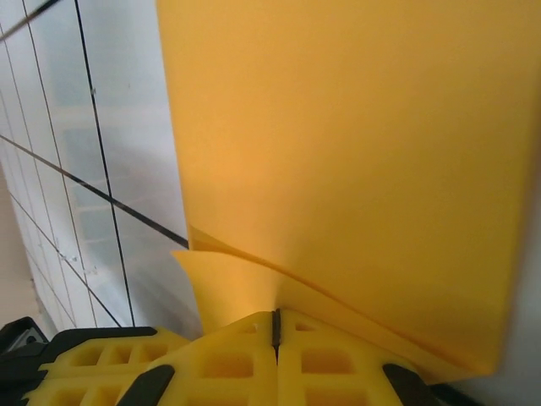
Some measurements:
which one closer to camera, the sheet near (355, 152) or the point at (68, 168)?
Pretty sure it's the sheet near (355, 152).

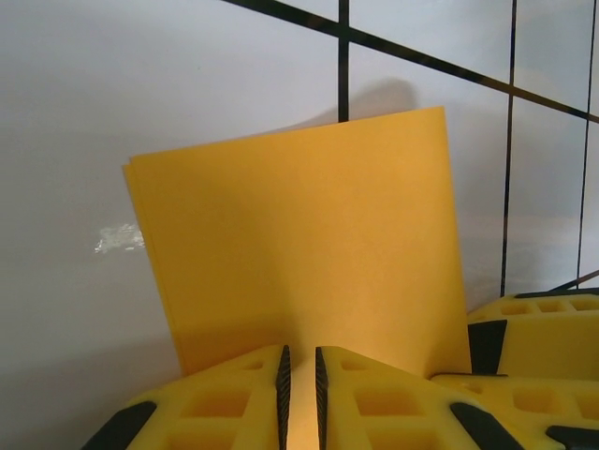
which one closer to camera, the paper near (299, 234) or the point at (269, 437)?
Pretty sure it's the point at (269, 437).

